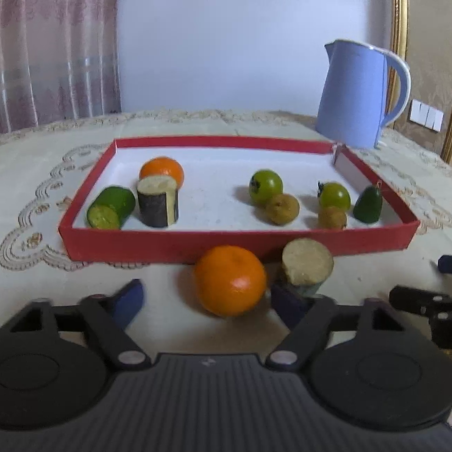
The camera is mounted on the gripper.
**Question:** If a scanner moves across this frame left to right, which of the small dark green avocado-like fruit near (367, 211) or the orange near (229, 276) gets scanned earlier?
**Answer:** the orange

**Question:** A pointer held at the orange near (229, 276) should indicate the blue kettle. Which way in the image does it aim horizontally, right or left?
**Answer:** right

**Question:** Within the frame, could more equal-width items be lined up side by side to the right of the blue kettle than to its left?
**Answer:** no

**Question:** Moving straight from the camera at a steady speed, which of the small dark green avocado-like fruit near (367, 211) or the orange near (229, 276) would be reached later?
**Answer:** the small dark green avocado-like fruit

